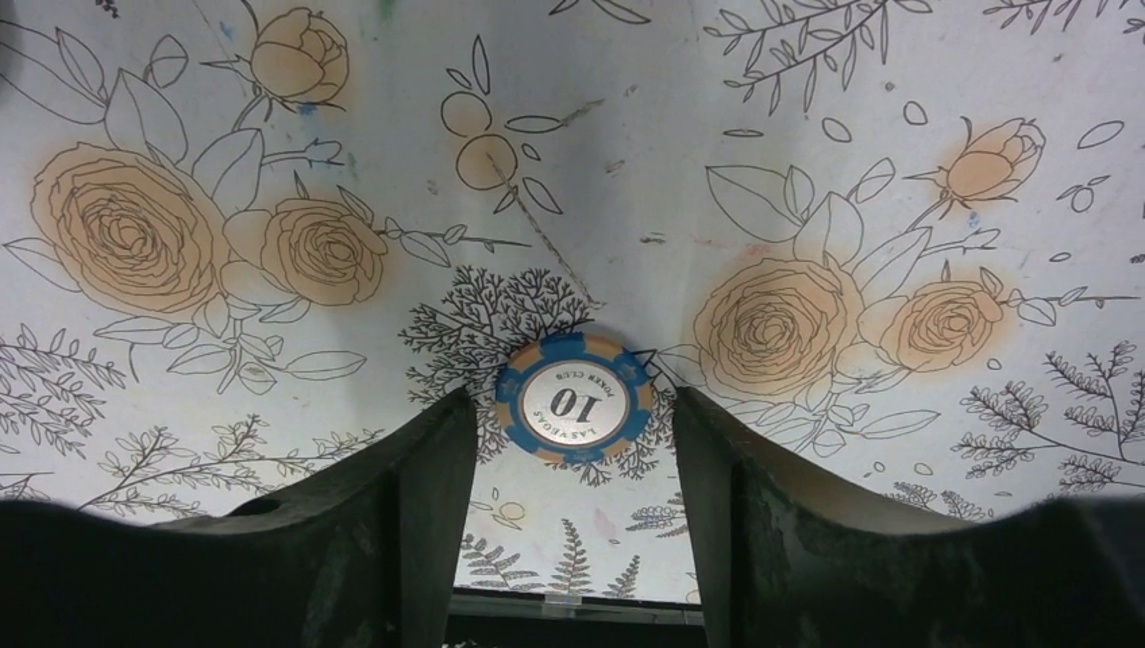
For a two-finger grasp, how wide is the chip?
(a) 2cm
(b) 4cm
(b) 4cm
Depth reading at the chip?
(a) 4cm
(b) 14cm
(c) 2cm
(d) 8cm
(b) 14cm
